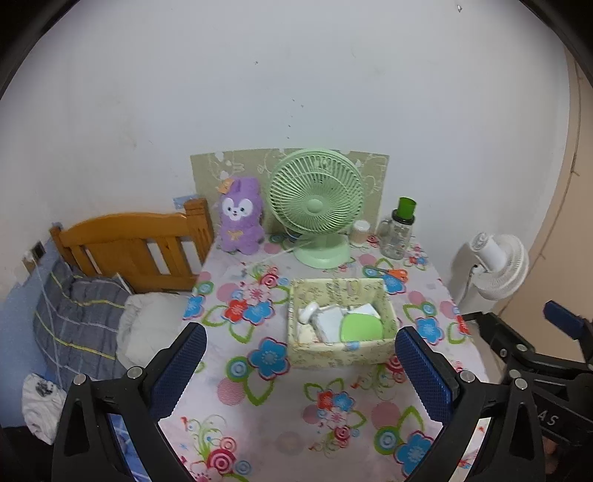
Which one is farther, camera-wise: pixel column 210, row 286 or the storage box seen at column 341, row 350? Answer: That would be pixel column 210, row 286.
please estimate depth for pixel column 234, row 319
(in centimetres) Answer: The camera is 50.1 cm from pixel column 234, row 319.
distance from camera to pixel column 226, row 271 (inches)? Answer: 24.6 in or so.
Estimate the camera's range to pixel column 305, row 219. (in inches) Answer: 19.8 in.
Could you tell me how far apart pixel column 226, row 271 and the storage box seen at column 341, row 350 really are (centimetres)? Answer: Approximately 40.5 cm.
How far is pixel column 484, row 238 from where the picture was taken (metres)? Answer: About 0.645 m from the camera.
